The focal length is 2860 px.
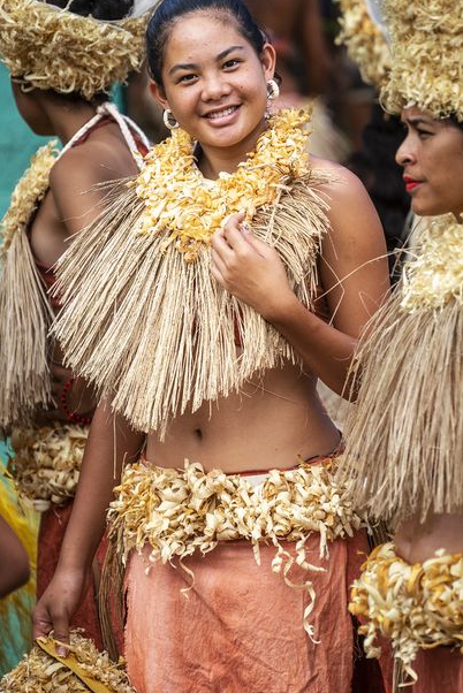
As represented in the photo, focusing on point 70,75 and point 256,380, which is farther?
point 70,75

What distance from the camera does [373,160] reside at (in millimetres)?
10441

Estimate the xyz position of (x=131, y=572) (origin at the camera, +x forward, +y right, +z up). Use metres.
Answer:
(6.33, -0.22, -0.50)

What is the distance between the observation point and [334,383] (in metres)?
5.94

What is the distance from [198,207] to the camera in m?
6.05

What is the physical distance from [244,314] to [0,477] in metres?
4.42

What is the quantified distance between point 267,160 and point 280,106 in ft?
2.13

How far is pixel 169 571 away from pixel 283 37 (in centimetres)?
623

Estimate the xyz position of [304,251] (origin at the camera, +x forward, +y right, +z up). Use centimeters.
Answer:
(587, 15, 20)

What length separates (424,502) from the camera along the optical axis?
5096 mm

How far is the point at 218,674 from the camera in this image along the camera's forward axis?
600 centimetres

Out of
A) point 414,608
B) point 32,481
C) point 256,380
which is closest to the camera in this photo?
point 414,608

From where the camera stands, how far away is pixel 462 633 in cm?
502

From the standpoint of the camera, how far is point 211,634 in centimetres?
601

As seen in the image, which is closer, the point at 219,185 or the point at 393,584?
the point at 393,584

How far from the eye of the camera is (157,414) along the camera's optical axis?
19.4ft

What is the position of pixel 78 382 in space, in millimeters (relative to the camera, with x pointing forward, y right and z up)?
(7666, -409, -97)

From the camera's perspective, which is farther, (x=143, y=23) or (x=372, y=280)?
(x=143, y=23)

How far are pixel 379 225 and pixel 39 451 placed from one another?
2.01 m

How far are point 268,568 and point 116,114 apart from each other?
233 centimetres

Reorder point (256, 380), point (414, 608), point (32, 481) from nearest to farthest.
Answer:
1. point (414, 608)
2. point (256, 380)
3. point (32, 481)

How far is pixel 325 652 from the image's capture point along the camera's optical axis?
5981mm

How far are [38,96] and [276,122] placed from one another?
2007 mm
